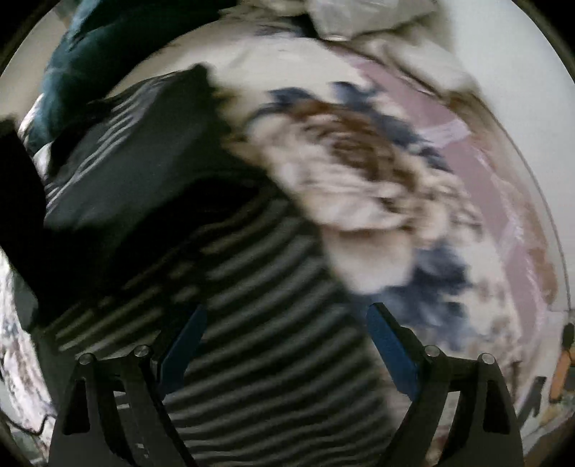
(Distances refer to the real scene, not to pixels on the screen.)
I'd like to know the distance between point (x=178, y=351) and point (x=440, y=403). Tell me briefly.

About 97 millimeters apart.

Find the depth of point (x=440, y=403). Answer in a sentence.

It's roughly 40 millimeters from the lens.

What's the range from the camera to point (x=118, y=370)? Tell me briefly.

Roughly 51 millimeters from the viewpoint.

please estimate depth for point (x=178, y=351)
Tell me briefly.

76 millimeters or so.

Looking at this photo, what's the depth of point (x=425, y=365)? Tell me briefly.

Looks like 59 millimeters.

Can you tell me which is farther away, point (x=180, y=337) or point (x=435, y=363)? Answer in a sentence.

Point (x=180, y=337) is further.

